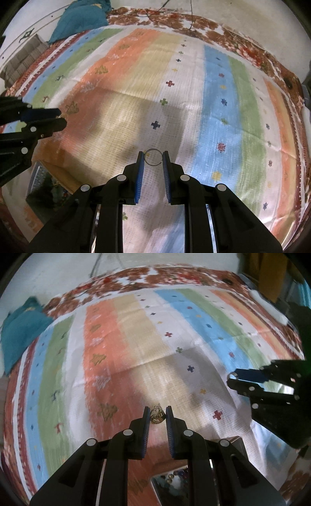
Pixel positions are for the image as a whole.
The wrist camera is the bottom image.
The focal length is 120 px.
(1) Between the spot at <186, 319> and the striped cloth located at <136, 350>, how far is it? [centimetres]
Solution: 19.4
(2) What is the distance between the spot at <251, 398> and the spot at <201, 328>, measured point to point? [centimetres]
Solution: 27.6
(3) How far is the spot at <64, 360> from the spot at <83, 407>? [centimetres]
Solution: 16.7
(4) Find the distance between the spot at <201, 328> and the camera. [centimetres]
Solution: 31.2
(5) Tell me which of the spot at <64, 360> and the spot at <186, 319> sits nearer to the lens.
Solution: spot at <64, 360>
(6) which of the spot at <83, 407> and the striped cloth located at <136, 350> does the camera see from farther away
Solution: striped cloth located at <136, 350>
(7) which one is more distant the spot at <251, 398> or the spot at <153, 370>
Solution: spot at <153, 370>
